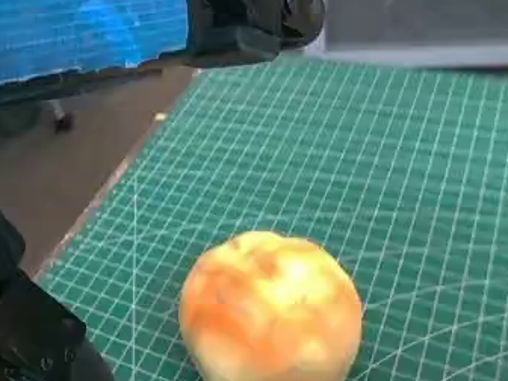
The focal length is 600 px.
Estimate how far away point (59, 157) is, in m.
1.62
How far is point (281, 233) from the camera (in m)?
0.32
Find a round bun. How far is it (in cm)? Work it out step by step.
Position in the image: (274, 321)
Endpoints: (179, 322), (362, 322)
Span in the image = 362 - 179 = 183 px
Actual span ≈ 7.5 cm
Distance = focal length * actual span / span in the image = 600 * 7.5 / 183 = 24.6 cm
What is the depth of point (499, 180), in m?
0.31
